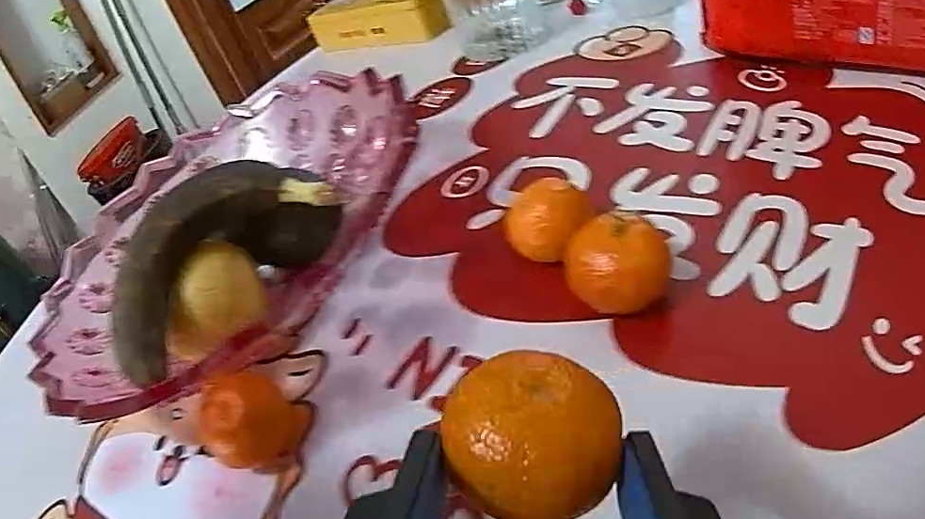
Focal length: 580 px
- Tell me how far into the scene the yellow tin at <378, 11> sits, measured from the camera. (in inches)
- 21.1 inches
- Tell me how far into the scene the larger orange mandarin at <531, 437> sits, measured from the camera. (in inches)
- 4.2 inches
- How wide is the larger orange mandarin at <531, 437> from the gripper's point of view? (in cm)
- 3.8 centimeters
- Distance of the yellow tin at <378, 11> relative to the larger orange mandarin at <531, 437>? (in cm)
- 56.2 centimeters
